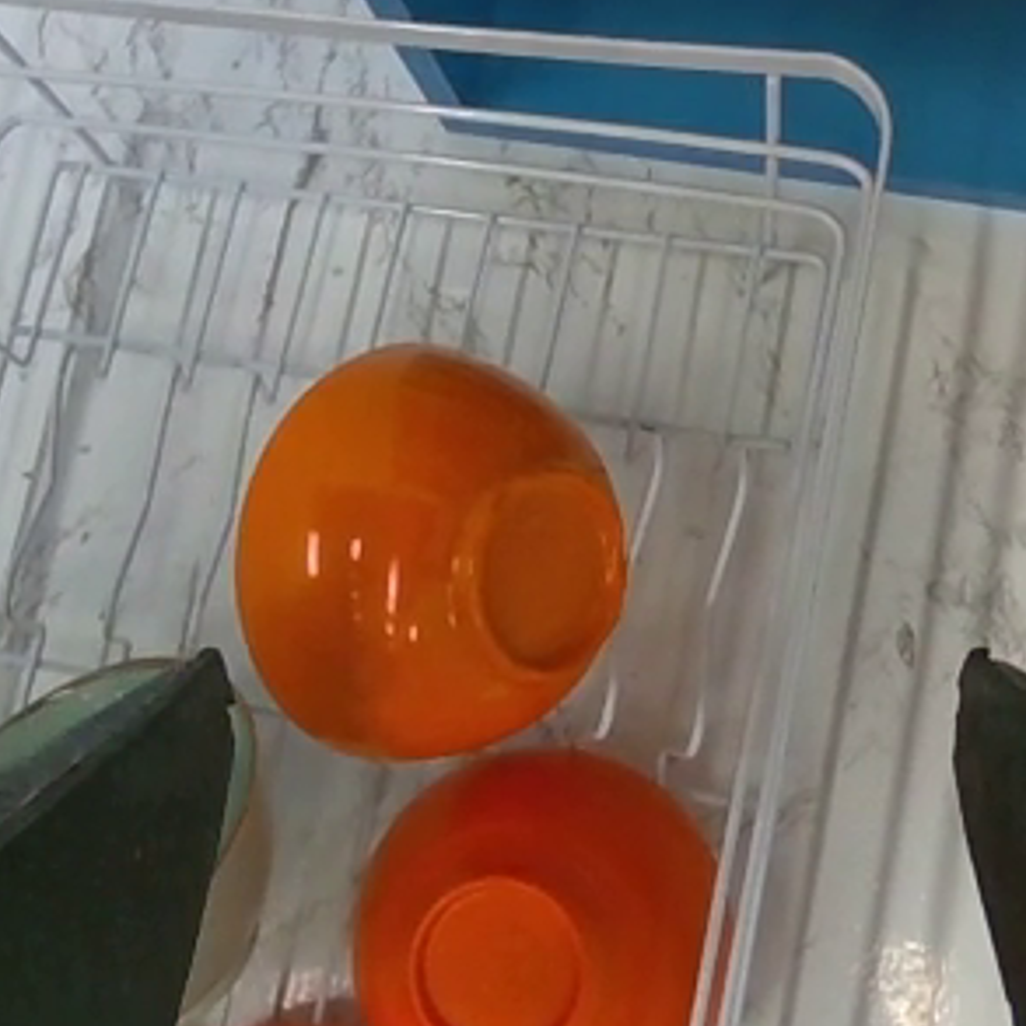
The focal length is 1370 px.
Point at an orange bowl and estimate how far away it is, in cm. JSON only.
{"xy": [530, 915], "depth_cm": 34.9}
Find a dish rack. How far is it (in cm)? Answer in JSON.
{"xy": [89, 225], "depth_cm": 50.0}
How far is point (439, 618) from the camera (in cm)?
33.2
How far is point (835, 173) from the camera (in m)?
0.449
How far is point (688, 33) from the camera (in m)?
0.461
